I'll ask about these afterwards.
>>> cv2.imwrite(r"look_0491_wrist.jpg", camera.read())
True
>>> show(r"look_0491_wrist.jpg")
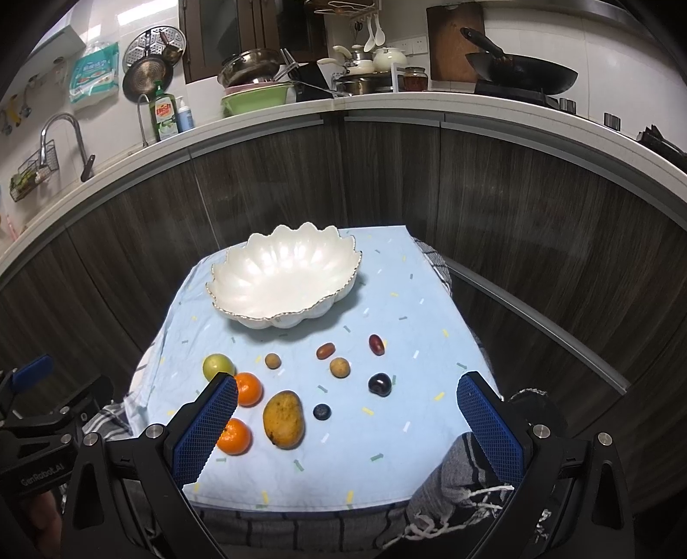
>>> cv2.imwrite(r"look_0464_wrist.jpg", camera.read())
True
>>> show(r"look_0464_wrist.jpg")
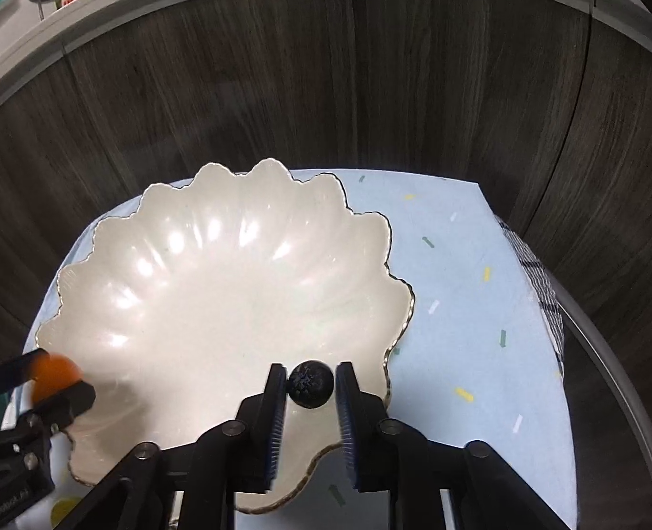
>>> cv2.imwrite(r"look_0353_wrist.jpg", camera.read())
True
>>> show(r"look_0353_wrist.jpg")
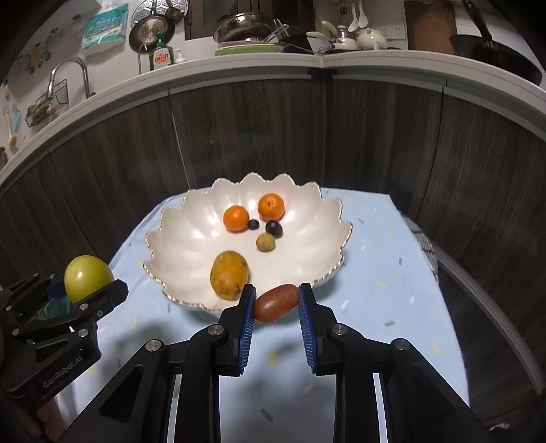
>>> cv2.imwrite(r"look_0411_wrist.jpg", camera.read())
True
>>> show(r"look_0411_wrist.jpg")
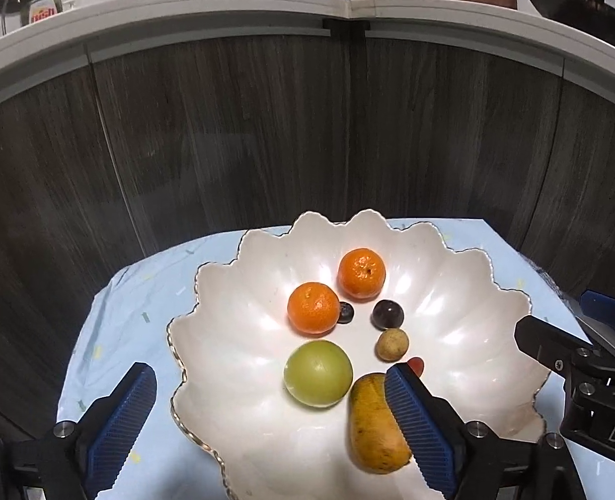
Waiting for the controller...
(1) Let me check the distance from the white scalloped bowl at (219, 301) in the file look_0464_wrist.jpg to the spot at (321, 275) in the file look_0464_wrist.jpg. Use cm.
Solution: Roughly 8.9 cm in a straight line.
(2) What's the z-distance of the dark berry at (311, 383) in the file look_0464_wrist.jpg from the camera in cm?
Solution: 10.9 cm from the camera.
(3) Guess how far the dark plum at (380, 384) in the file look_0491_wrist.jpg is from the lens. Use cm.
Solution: 30.7 cm, roughly.
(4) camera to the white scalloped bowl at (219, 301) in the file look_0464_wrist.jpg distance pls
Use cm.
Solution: The depth is 23.6 cm.
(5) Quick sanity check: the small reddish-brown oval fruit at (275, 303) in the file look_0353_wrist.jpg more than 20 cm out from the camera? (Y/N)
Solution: N.
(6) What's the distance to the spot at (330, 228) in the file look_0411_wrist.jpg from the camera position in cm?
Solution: Its depth is about 31.1 cm.
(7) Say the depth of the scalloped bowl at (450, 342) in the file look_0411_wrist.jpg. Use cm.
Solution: Maybe 25.5 cm.
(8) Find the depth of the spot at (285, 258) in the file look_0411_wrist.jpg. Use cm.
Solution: Looks like 29.4 cm.
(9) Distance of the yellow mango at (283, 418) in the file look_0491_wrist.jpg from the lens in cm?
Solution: Looks like 26.7 cm.
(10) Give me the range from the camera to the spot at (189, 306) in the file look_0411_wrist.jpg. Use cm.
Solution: I'd say 29.6 cm.
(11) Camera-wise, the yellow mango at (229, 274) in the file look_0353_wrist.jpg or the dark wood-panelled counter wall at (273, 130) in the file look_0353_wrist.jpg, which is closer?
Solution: The yellow mango.
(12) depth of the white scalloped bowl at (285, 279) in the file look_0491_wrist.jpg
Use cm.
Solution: Looks like 52.5 cm.
